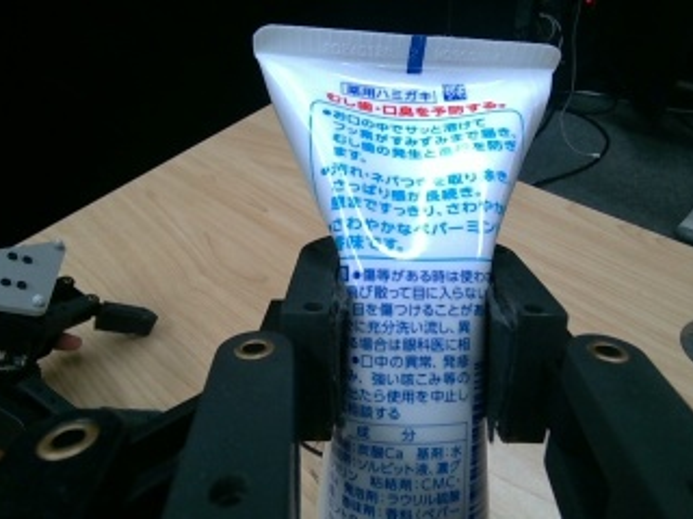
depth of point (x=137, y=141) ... 91 cm.
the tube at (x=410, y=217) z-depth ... 9 cm.
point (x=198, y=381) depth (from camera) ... 34 cm.
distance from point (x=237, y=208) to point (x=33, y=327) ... 22 cm.
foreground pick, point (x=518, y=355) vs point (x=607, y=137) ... Point (x=518, y=355).
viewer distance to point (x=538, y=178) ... 144 cm.
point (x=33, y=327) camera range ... 29 cm.
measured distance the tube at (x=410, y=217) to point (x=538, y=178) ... 149 cm.
